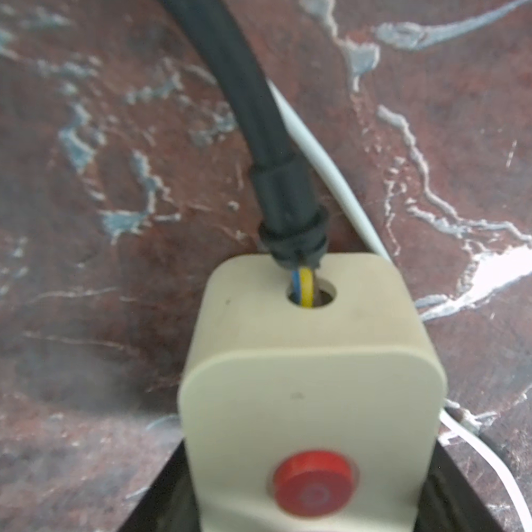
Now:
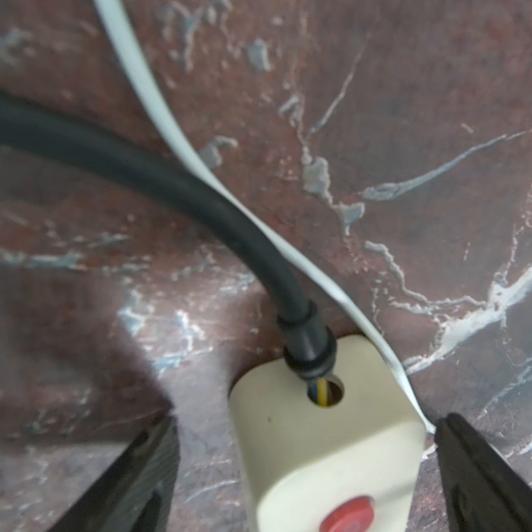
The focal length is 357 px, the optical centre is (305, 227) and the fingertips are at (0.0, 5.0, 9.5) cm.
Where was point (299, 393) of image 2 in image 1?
[277, 288]
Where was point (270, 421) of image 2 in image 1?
[227, 304]
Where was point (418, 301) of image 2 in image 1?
[446, 214]
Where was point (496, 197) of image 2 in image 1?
out of view
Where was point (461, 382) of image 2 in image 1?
[496, 347]
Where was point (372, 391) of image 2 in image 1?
[373, 307]
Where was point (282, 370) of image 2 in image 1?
[266, 264]
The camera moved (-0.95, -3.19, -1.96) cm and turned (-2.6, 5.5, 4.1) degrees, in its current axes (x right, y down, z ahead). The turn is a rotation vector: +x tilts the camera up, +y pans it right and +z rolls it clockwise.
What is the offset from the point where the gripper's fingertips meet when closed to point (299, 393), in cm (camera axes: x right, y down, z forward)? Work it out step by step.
Match in image 1: (277, 288)
Lens distortion: small
With the camera's turn undone = (277, 288) rotated by (2.6, -5.5, -4.1) degrees = (246, 275)
Parallax in y = 275 - 393 = -118 px
Pixels from centre = 275 - 227 = 48 px
Depth = (focal length · move down - pixels from centre · move ahead) / parallax = (357 · (-3.19) - 48 · (-1.96)) / (-118) = (-1138.83 - (-94.08)) / (-118) = -1044.75 / (-118) = 8.9 cm
Right of the camera ≈ -0.2 cm
Down from the camera ≈ 3.9 cm
Offset = (right, down, depth) - fingertips = (-0.2, 3.9, 8.9) - (0.0, 5.0, 9.5) = (-0.2, -1.1, -0.6) cm
Between the fingers? maybe
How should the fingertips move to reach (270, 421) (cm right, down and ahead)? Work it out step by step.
Match in image 1: (227, 304)
Lens distortion: small
With the camera's turn undone = (227, 304) rotated by (2.6, -5.5, -4.1) degrees = (196, 296)
Parallax in y = 296 - 421 = -125 px
Pixels from centre = 296 - 227 = 69 px
Depth = (focal length · move down - pixels from centre · move ahead) / parallax = (357 · (-3.19) - 69 · (-1.96)) / (-125) = (-1138.83 - (-135.24)) / (-125) = -1003.59 / (-125) = 8.0 cm
Right of the camera ≈ -0.8 cm
Down from the camera ≈ 4.1 cm
Offset = (right, down, depth) - fingertips = (-0.8, 4.1, 8.0) - (0.0, 5.0, 9.5) = (-0.8, -0.9, -1.5) cm
Between the fingers? maybe
